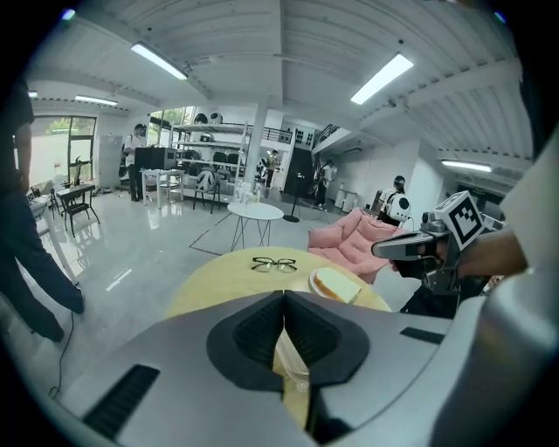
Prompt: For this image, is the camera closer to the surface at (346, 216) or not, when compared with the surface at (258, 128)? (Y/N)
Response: Y.

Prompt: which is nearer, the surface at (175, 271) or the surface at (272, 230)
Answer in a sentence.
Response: The surface at (175, 271) is closest.

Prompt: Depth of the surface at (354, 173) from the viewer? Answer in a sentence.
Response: It's 14.7 feet away.

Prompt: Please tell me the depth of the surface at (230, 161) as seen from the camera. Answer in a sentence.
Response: It's roughly 9.1 feet from the lens.

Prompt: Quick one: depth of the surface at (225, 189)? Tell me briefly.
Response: 10.4 feet.

